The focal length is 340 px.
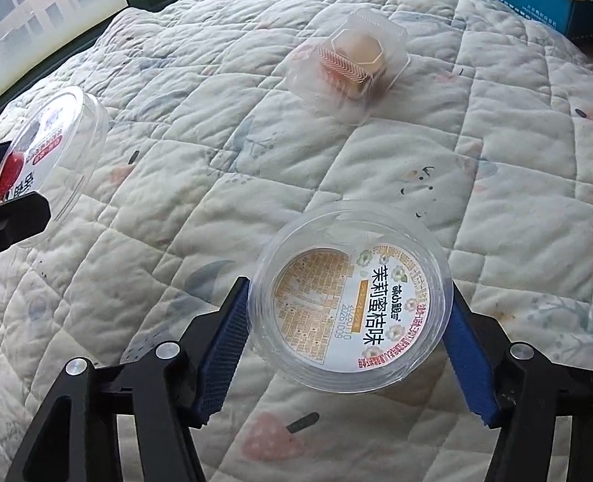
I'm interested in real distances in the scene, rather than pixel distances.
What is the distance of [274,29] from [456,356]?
32.0cm

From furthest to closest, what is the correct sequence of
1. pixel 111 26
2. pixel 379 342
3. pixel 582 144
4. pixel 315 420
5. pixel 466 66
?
pixel 111 26, pixel 466 66, pixel 582 144, pixel 315 420, pixel 379 342

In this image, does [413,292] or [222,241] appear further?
[222,241]

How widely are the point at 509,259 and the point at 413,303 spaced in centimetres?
6.6

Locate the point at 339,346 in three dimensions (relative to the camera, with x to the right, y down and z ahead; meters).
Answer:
(0.013, 0.036, 0.108)

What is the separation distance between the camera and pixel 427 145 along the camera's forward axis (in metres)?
0.177

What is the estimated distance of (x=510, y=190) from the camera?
0.493 feet

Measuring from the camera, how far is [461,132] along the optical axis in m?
0.175

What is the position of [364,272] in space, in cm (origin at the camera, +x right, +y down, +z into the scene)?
(2.5, 1.2, 12.3)

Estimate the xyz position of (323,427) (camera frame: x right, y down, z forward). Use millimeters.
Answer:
(9, 79, 126)

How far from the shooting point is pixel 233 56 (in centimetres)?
27.1

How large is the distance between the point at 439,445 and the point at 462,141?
0.530 ft

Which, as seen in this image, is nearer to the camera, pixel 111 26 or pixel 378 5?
pixel 378 5

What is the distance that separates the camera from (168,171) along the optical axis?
21.6 cm

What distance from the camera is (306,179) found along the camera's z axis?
186mm

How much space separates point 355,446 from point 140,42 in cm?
45.8

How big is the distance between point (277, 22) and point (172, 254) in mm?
256

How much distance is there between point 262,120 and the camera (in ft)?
0.711

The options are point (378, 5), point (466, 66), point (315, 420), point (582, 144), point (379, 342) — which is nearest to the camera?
point (379, 342)

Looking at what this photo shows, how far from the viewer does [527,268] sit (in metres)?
0.130

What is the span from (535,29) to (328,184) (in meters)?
0.254

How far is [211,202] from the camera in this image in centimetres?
19.4

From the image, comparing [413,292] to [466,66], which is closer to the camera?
[413,292]
